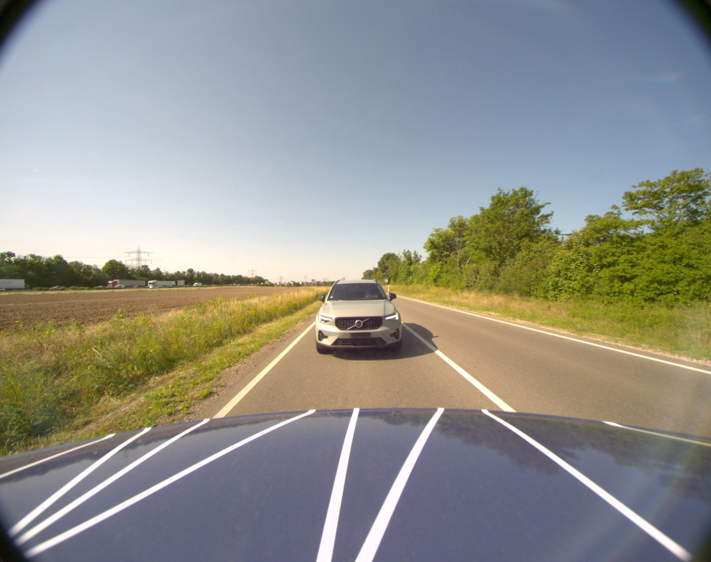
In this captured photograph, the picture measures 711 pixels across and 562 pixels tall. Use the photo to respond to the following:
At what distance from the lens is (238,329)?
830 cm

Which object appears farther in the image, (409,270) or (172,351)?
(409,270)

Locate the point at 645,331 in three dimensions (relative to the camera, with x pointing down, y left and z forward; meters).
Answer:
(1.37, -8.25, 7.13)

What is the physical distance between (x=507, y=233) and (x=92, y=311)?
25423 millimetres

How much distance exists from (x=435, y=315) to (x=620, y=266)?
6.81 meters

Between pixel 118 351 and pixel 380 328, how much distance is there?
560 centimetres

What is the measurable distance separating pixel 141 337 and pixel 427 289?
2723 cm

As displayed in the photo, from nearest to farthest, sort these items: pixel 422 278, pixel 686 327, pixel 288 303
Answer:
pixel 686 327 < pixel 288 303 < pixel 422 278

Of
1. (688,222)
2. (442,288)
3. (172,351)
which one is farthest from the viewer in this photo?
(442,288)

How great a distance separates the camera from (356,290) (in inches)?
262

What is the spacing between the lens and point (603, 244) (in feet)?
35.4

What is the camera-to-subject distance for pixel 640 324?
24.3 ft

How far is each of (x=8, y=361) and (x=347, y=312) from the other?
5.87 meters

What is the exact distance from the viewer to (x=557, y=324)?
344 inches

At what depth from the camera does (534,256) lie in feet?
46.5

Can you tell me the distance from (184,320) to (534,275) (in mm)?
15760

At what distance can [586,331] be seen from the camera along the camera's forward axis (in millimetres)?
7439

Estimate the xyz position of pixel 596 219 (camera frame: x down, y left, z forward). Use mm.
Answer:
(-2533, -9443, 9839)

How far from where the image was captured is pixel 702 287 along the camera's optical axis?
7025 mm

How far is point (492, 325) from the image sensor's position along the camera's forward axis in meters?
9.04

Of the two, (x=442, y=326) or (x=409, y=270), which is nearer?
(x=442, y=326)

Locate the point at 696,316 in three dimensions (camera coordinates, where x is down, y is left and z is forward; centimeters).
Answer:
(88, -912, 670)
